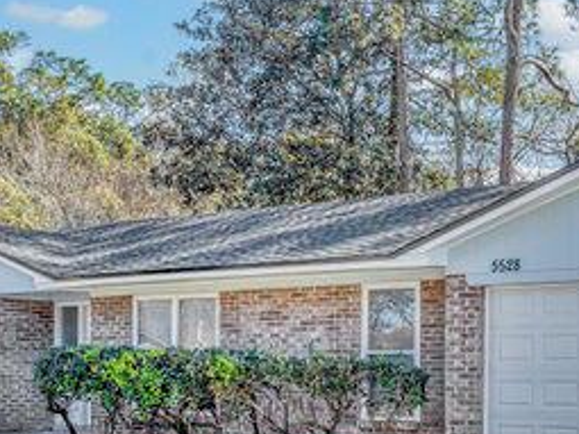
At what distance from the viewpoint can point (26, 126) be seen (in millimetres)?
36205

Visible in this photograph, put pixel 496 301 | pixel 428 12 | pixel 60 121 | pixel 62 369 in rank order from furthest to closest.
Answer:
1. pixel 60 121
2. pixel 428 12
3. pixel 62 369
4. pixel 496 301

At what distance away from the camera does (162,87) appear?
112ft

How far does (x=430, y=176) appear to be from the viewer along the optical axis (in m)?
31.7

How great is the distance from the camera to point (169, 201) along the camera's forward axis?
110 feet

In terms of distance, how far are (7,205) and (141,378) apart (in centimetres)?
1765

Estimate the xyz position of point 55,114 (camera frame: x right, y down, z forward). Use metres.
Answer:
(-7.45, -3.30, 37.54)

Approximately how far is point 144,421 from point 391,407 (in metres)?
3.75

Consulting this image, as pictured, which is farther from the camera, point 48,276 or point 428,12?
point 428,12

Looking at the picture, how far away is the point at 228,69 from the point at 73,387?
57.4 feet

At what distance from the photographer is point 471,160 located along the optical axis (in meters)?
32.3

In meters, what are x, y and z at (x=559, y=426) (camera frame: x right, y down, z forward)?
(3.02, 2.35, 12.38)

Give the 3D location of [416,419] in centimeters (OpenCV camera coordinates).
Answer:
(160, 254, 1407)

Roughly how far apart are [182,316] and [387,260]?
4.50 meters

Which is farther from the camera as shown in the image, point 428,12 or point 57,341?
point 428,12

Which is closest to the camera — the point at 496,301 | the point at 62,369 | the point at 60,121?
the point at 496,301

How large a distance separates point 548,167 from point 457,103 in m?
3.12

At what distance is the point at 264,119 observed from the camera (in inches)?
1224

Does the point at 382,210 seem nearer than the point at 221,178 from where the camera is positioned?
Yes

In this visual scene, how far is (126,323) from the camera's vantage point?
17847 millimetres

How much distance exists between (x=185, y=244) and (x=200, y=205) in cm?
1385

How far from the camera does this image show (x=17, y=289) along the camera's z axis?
18772mm

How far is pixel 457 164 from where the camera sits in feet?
105
